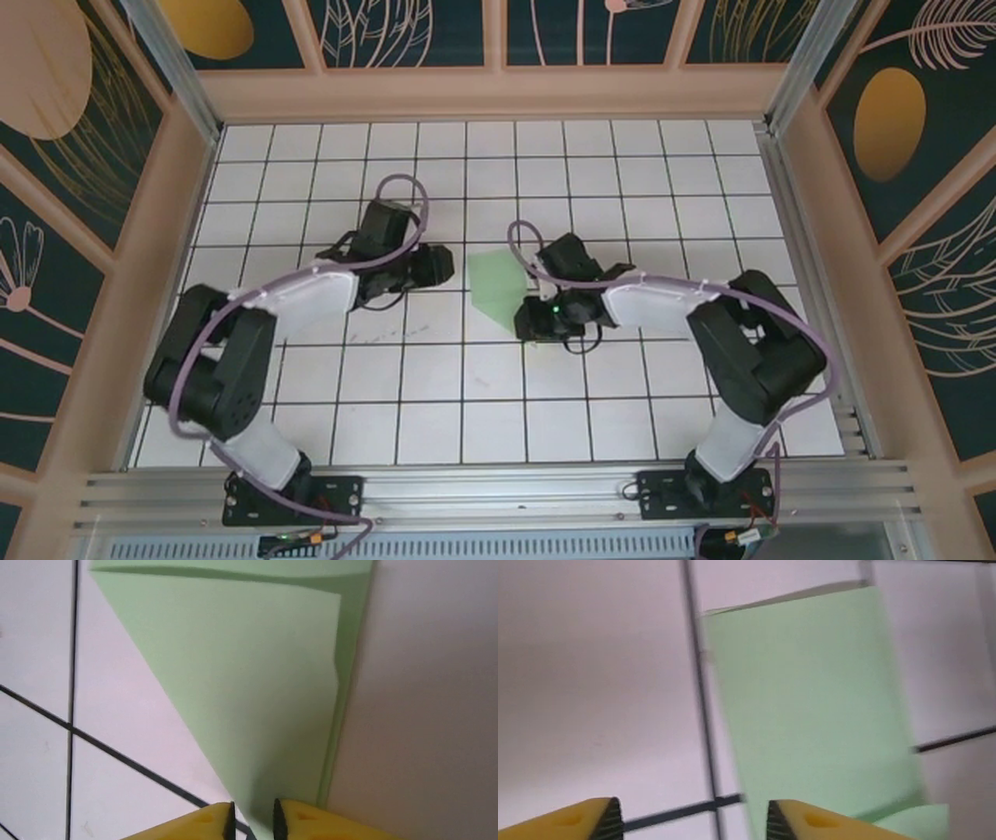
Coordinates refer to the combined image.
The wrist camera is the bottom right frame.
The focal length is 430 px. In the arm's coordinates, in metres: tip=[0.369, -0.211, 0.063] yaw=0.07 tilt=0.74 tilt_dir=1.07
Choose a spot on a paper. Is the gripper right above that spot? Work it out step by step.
Paper: at (809, 715)
Going straight down, the gripper lands at: (615, 784)
Error right in the picture: about 0.086 m
Error up in the picture: about 0.024 m
Picture right, in the arm's axes = (cos(yaw), sin(yaw)) = (cos(0.07), sin(0.07)) = (0.998, 0.070)
Picture up, in the arm's axes = (-sin(yaw), cos(yaw)) = (-0.070, 0.998)
Move = error right * picture right + error up * picture up = 0.086 * (0.998, 0.070) + 0.024 * (-0.070, 0.998) = (0.084, 0.030) m
New position = tip + move = (0.369, -0.211) + (0.084, 0.030) = (0.453, -0.181) m
Length of the move = sqrt(0.084^2 + 0.030^2) = 0.089 m
Lined up (within 0.02 m)? 0.089 >= 0.02, so no
